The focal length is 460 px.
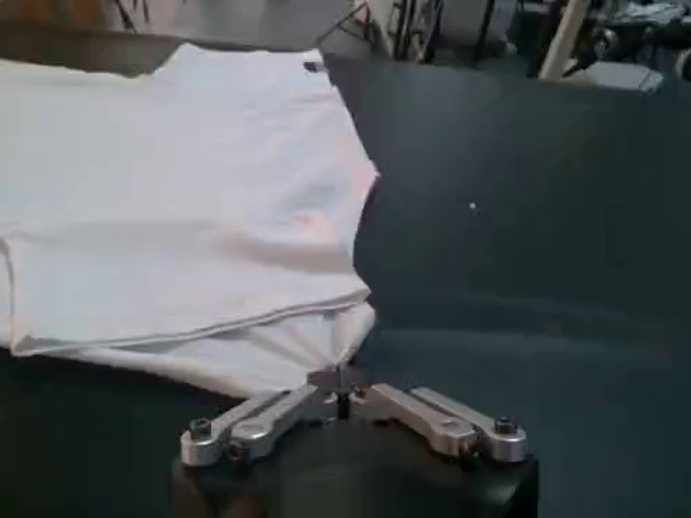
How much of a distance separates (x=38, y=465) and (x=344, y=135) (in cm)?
35.0

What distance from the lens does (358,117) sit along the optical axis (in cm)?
48.4

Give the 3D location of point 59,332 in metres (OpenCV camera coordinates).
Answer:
(-0.149, 0.038, 0.228)

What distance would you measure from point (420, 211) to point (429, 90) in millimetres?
260

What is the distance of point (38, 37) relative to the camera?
58.4cm

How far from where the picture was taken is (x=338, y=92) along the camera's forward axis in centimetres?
51.7

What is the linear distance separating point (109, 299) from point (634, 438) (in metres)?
0.289

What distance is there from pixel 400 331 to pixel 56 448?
0.182 metres

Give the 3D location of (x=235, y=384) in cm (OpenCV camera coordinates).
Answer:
(-5.4, 6.1, 22.0)

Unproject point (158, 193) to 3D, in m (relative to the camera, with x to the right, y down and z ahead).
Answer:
(-0.140, -0.049, 0.336)

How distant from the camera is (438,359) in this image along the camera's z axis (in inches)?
10.18

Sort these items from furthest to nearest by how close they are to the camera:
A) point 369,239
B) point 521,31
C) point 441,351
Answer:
point 521,31 > point 369,239 > point 441,351

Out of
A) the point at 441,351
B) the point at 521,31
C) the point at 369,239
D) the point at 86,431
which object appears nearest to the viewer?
the point at 86,431

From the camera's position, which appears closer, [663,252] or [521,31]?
[663,252]

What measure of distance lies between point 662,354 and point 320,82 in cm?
41.9

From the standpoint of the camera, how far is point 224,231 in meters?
0.303

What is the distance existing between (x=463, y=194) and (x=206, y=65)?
34.5 centimetres

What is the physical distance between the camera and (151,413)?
0.211 meters

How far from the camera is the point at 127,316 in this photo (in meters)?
0.245

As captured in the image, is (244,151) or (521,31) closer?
(244,151)

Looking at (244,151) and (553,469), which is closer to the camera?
(553,469)

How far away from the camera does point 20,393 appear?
209 millimetres

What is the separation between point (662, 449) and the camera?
0.234 m
